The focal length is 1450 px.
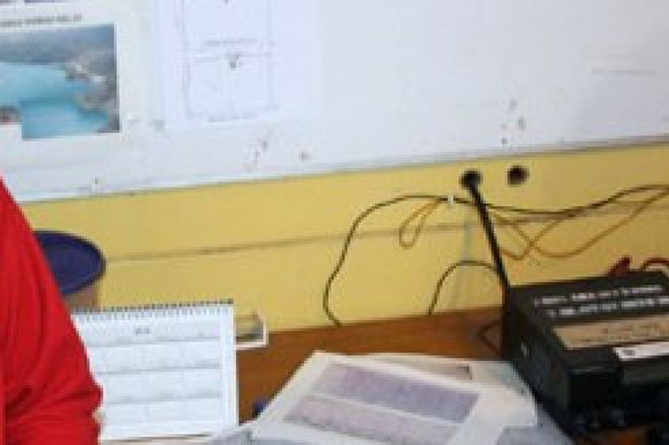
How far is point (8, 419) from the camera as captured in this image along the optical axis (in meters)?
1.40

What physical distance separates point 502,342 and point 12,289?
82 cm

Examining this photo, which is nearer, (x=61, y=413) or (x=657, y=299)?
(x=61, y=413)

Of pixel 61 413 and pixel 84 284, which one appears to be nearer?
pixel 61 413

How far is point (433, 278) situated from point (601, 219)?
28cm

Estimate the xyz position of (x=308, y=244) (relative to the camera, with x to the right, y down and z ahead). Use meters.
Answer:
(-0.04, 0.03, 2.11)

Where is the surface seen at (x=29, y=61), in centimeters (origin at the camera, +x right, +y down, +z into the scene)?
(-40, -21, 192)

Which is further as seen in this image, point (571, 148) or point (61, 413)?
point (571, 148)

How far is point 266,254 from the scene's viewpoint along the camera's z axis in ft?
6.86

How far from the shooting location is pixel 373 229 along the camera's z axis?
83.6 inches

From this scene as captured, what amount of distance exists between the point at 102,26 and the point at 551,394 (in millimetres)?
753

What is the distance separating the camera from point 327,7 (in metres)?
1.99

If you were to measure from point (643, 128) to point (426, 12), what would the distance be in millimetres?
385

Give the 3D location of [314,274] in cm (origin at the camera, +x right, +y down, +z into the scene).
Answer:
(-3, 8, 212)

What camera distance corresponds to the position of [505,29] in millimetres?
2055

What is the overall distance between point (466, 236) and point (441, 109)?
0.67 feet

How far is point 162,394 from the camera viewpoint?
1.83m

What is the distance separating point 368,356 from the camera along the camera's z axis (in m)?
2.00

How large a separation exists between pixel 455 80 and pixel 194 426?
2.04 ft

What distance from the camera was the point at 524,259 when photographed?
219cm

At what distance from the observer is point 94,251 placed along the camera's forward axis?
74.9 inches
